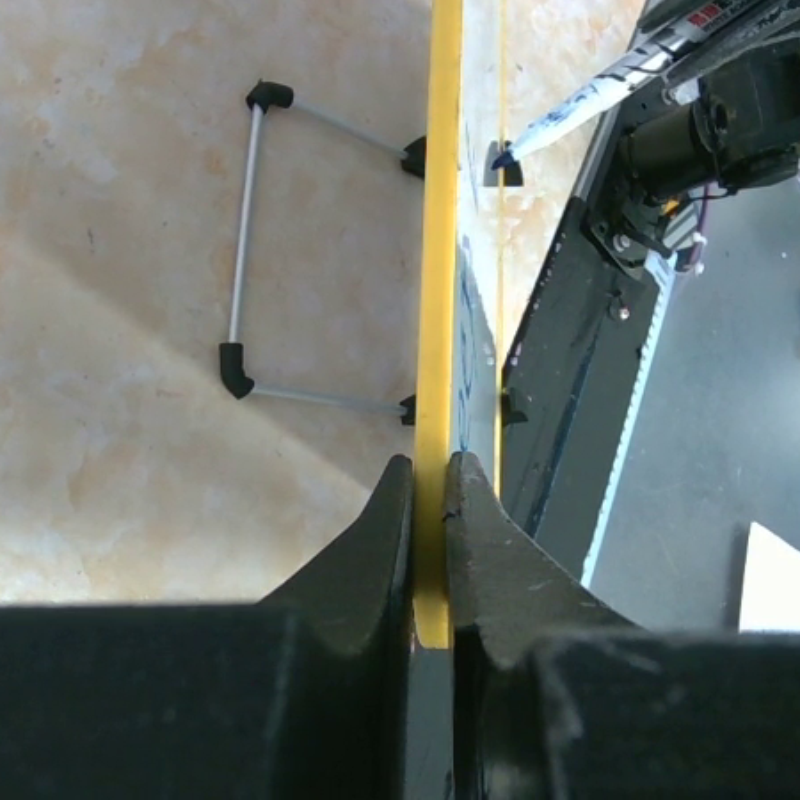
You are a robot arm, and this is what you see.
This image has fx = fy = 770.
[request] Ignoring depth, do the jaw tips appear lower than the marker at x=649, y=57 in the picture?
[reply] Yes.
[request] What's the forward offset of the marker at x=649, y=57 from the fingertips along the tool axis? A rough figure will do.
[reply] Approx. 126 mm.
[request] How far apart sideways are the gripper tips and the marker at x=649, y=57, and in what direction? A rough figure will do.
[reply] Right: 61 mm.
